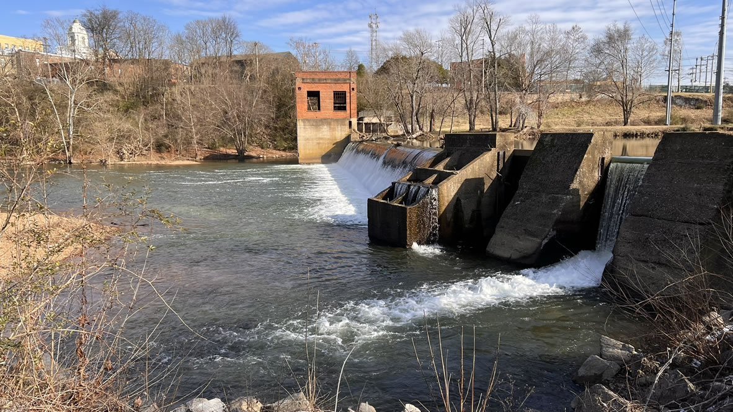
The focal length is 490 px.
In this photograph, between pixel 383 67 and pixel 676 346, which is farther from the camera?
pixel 383 67

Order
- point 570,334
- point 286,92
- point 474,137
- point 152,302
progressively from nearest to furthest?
point 570,334, point 152,302, point 474,137, point 286,92

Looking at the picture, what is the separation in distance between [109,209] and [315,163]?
77.1 ft

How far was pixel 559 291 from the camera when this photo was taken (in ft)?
30.6

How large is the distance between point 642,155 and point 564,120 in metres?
25.1

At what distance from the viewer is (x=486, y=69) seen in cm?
3691

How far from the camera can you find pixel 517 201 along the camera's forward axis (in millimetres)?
11922

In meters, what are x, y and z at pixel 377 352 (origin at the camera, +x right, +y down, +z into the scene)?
(0.16, 2.06, 6.95)

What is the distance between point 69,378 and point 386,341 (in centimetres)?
411

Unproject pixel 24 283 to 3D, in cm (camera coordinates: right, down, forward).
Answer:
(-285, 65, 411)

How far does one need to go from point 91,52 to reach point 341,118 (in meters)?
35.5

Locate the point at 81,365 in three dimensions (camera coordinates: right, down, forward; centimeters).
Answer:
(-271, 152, 469)

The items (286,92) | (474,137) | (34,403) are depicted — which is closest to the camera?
(34,403)

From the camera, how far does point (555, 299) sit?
8906 millimetres

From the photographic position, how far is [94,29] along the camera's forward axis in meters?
56.7

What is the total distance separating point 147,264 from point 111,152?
30.0 metres

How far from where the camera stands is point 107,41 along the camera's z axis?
56844mm

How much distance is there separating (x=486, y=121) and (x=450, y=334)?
40582 millimetres

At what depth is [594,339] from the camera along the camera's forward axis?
725 cm

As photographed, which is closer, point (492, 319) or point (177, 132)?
point (492, 319)

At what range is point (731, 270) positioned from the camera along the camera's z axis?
7660mm

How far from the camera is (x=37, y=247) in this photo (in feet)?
16.1

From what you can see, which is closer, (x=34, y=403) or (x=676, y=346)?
(x=34, y=403)
